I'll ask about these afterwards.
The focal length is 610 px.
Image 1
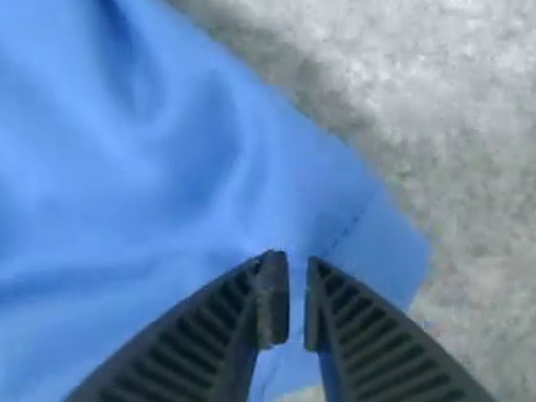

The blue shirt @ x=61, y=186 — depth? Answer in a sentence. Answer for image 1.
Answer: The distance between the lens and the blue shirt @ x=61, y=186 is 14.3 cm.
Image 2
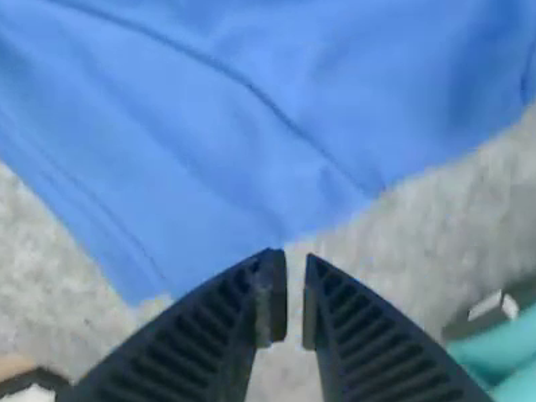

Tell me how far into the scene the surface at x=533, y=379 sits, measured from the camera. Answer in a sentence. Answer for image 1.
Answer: From the lens, the surface at x=533, y=379 is about 18.8 cm away.
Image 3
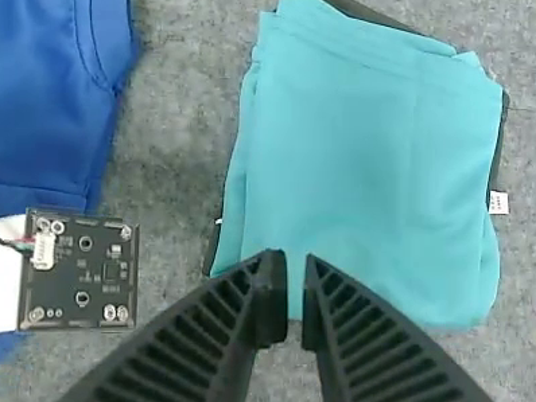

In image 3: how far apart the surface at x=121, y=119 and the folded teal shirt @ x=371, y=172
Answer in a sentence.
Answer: Measured in 3D, the distance from the surface at x=121, y=119 to the folded teal shirt @ x=371, y=172 is 13.7 cm.
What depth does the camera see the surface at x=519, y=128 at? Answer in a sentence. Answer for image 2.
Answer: The estimated depth of the surface at x=519, y=128 from the camera is 18.8 cm.
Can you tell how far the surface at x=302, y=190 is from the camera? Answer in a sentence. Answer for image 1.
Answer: The surface at x=302, y=190 is at a depth of 13.8 cm.
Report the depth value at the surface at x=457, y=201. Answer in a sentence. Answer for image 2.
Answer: Measured from the camera, the surface at x=457, y=201 is 20.5 cm away.
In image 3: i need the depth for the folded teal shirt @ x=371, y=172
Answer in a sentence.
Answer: Measured from the camera, the folded teal shirt @ x=371, y=172 is 32.3 cm away.
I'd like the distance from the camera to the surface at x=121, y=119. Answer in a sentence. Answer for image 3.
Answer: Measured from the camera, the surface at x=121, y=119 is 33.4 cm away.
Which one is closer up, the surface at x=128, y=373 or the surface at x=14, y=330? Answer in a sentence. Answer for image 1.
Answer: The nearer to the camera, of the surface at x=128, y=373 and the surface at x=14, y=330, is the surface at x=128, y=373.
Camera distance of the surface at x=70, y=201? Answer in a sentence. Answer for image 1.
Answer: The distance between the lens and the surface at x=70, y=201 is 14.5 cm.
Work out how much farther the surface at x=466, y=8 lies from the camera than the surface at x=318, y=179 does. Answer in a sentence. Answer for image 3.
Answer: The distance from the camera to the surface at x=466, y=8 minus the distance to the surface at x=318, y=179 comes out to 9.0 cm.
